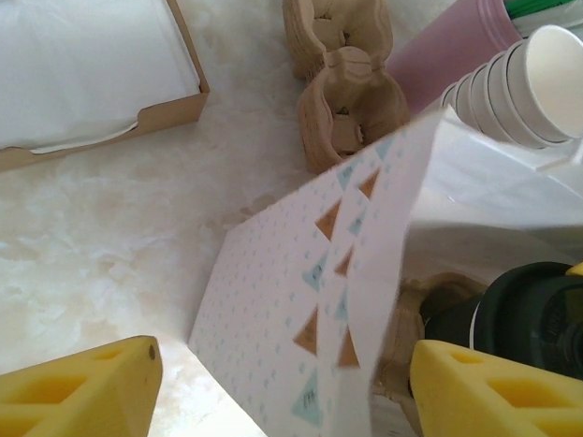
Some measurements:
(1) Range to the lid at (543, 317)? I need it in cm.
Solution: About 14.7 cm.
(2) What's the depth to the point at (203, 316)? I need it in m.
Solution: About 0.294 m.
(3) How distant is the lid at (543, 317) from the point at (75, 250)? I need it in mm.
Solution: About 319 mm.
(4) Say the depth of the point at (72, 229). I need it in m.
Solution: About 0.301 m.
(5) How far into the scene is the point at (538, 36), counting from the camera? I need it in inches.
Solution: About 10.6 in.
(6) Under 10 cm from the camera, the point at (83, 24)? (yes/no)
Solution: No.
